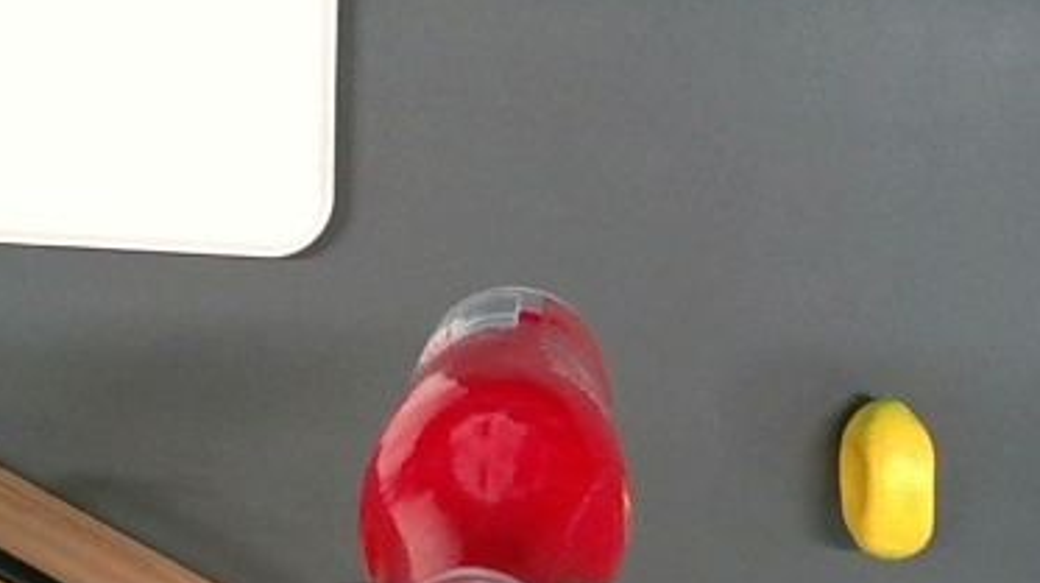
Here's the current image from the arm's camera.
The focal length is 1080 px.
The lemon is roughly 47 millimeters across.
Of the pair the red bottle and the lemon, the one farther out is the lemon.
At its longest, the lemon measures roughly 86 millimeters.
